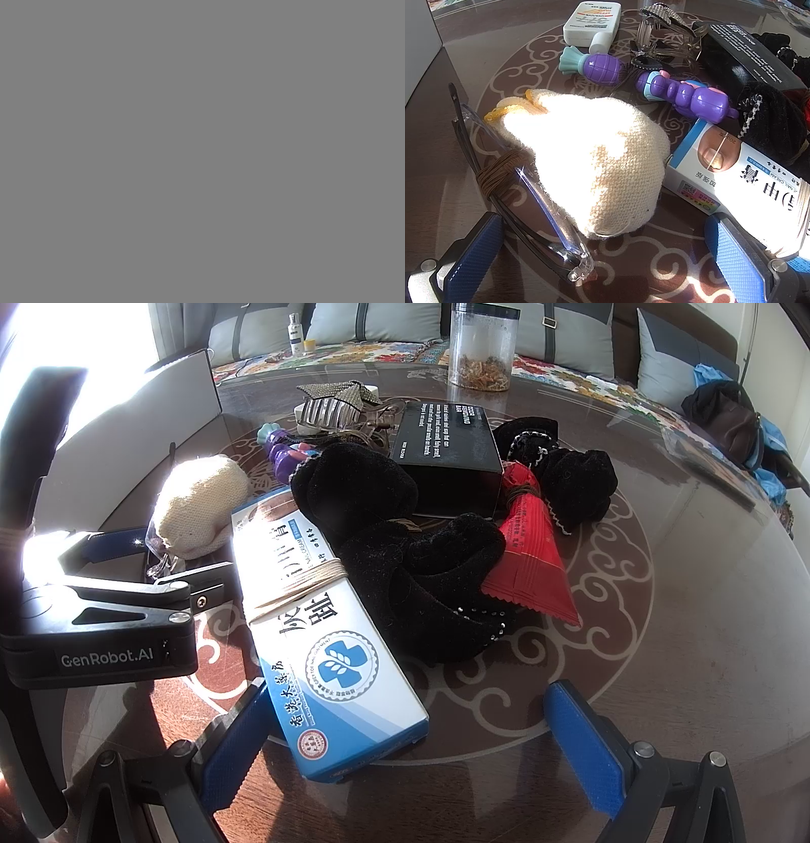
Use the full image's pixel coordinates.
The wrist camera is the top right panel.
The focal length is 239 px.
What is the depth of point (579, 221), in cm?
8.5
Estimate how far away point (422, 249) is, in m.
0.10
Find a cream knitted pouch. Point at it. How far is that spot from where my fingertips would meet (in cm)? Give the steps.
Where the fingertips would meet: at (602, 208), depth ≈ 13.1 cm
Cream knitted pouch: at (597, 165), depth ≈ 8.7 cm
Ahead = object depth - fingertip depth = 8.7 - 13.1 = -4.4 cm
Right of the fingertips ≈ -0.2 cm
Down from the fingertips ≈ -2.8 cm
Distance = sqrt(ahead^2 + right^2 + down^2) = sqrt((-4.4)^2 + (-0.2)^2 + (-2.8)^2) = 5.2 cm
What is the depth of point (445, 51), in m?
0.22
